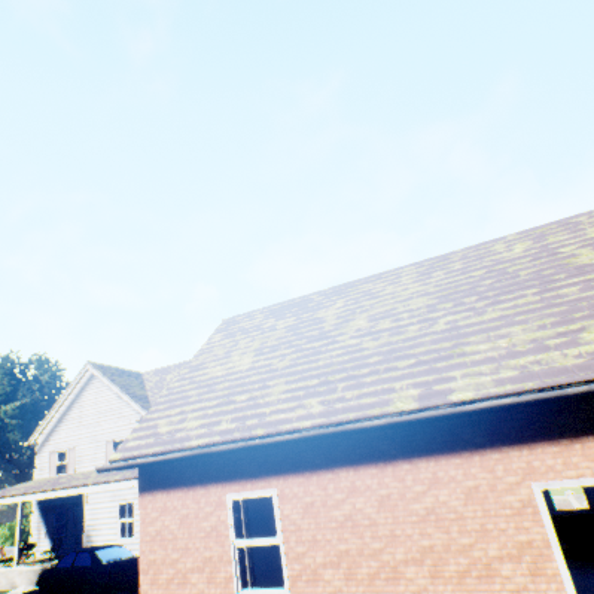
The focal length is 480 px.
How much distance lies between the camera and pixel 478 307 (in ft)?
33.2

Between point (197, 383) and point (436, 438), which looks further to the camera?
point (197, 383)

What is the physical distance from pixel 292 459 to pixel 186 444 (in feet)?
7.09

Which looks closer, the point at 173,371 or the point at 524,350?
the point at 524,350

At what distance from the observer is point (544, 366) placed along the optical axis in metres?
7.61

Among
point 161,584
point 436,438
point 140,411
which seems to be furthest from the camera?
point 140,411

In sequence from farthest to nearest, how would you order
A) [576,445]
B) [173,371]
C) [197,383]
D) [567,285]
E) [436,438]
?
[173,371] → [197,383] → [567,285] → [436,438] → [576,445]

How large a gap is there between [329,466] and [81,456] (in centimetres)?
2666

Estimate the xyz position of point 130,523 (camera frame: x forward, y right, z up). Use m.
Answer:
(21.37, -7.64, -10.23)

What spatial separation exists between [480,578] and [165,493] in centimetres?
554

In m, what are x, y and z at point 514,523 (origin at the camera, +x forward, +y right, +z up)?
(7.16, 2.90, -3.08)

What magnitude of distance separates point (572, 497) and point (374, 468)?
75.4 ft

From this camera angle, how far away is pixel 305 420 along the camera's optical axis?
8.54 m

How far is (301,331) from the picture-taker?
12.5m

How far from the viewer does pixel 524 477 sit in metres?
7.25

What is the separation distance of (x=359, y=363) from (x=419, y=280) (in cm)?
390

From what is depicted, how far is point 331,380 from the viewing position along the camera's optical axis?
9.53 metres

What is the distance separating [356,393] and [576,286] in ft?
14.8

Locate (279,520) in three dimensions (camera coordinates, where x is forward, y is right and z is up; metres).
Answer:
(8.39, -0.37, -3.80)

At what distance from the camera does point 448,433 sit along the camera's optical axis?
7.76 m

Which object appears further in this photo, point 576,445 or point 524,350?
point 524,350

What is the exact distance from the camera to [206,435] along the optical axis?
9.30m

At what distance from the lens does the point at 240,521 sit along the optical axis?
12658mm
